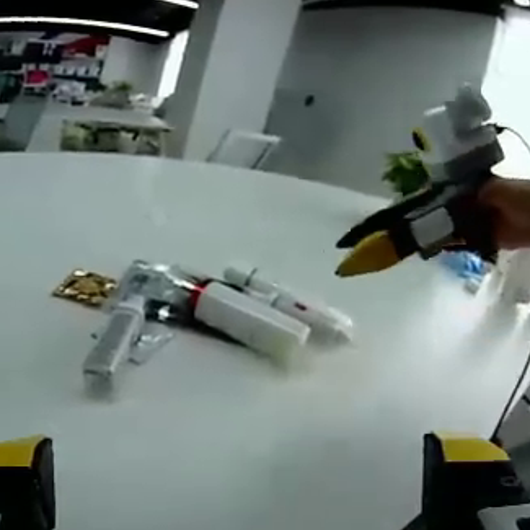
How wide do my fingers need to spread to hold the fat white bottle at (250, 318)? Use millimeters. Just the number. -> 45
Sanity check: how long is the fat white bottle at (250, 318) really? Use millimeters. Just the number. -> 120
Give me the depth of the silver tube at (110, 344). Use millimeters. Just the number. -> 272
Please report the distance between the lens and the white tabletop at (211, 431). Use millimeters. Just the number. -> 259
